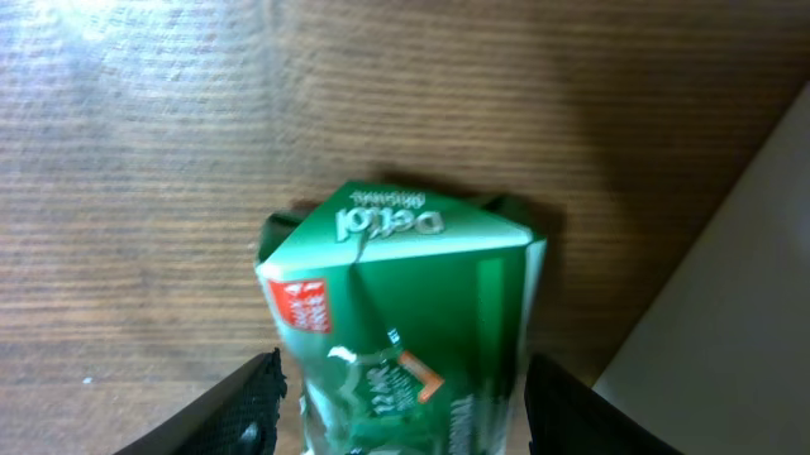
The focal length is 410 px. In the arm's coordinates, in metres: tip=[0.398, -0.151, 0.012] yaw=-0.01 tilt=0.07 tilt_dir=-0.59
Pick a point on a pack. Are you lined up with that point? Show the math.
Pack: at (405, 303)
Where the gripper would land: (401, 373)
Gap right in the image ≈ 0.001 m
Gap up in the image ≈ 0.024 m
Image right, in the arm's axes = (cos(yaw), sin(yaw)) = (cos(-0.01), sin(-0.01)) = (1.000, -0.010)
Image up, in the arm's axes = (-sin(yaw), cos(yaw)) = (0.010, 1.000)
Move = gap right × image right + gap up × image up = 0.001 × (1.000, -0.010) + 0.024 × (0.010, 1.000) = (0.001, 0.024) m
Target = tip + move = (0.398, -0.151) + (0.001, 0.024) = (0.399, -0.127) m
Distance to move = √(0.001² + 0.024²) = 0.024 m
Lined up (within 0.02 m)? 0.024 ≥ 0.02, so no
